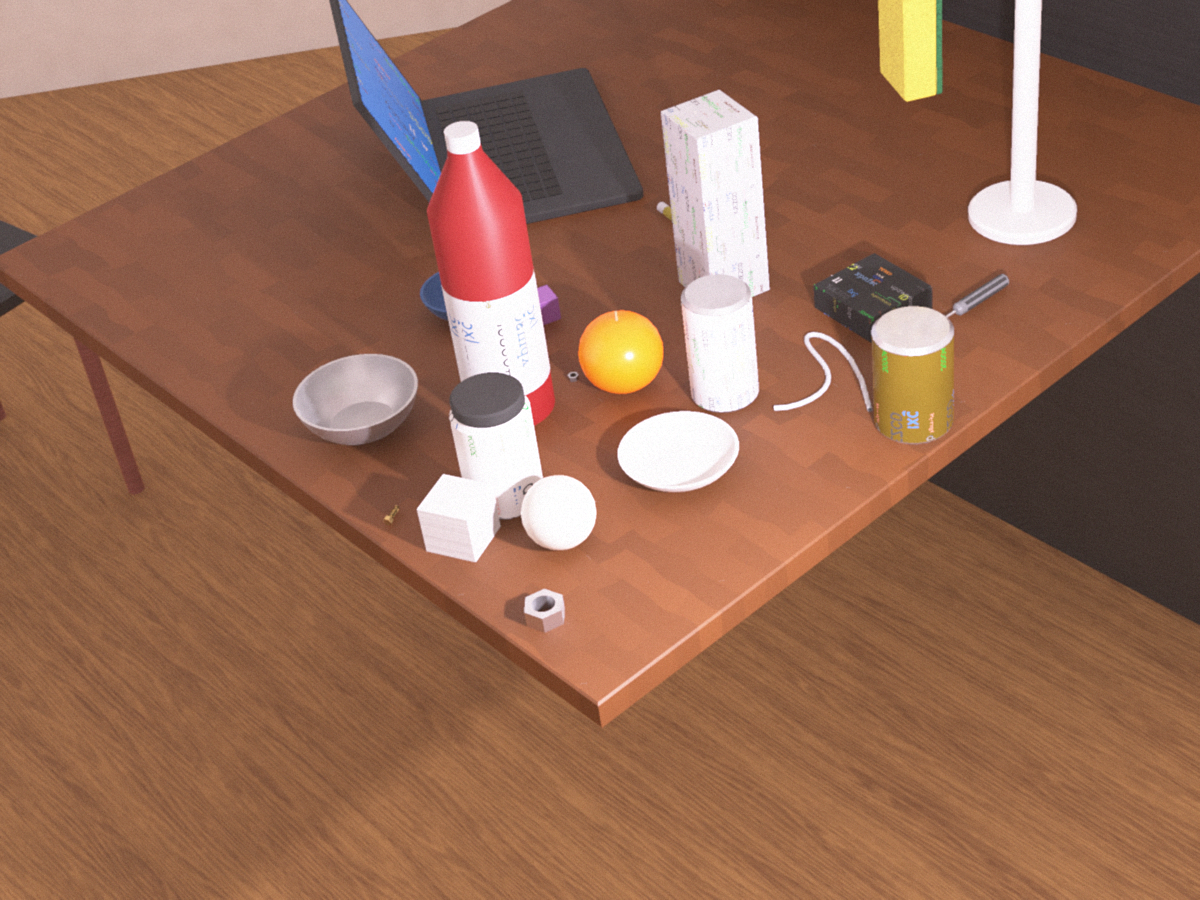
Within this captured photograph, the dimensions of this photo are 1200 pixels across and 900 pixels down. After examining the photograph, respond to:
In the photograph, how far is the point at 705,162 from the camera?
1.841 meters

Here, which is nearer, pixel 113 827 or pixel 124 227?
pixel 124 227

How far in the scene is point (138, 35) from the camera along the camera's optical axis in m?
4.245

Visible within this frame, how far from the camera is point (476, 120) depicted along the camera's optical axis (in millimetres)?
2303

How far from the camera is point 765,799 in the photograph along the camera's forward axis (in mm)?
2451

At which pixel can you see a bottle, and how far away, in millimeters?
(488, 270), 1716 millimeters

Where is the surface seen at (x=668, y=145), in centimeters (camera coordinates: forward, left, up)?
(188.9, -6.9, 30.6)

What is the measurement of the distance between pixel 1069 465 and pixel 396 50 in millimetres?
2177

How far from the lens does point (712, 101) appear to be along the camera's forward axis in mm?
1876

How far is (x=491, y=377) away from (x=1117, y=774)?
1.154 meters

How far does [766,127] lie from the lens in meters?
2.234

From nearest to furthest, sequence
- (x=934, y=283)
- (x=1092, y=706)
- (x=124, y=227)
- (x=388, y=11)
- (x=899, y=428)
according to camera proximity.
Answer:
(x=899, y=428) < (x=934, y=283) < (x=124, y=227) < (x=1092, y=706) < (x=388, y=11)

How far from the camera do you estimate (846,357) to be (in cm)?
186.0

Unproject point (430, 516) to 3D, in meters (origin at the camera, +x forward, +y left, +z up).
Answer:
(1.678, 0.151, -0.059)

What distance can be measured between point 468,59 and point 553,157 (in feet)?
1.050

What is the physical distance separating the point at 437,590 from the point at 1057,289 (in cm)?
71.5

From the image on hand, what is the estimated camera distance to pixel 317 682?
2714 mm

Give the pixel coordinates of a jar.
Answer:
(496, 437)

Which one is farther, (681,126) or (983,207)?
(983,207)
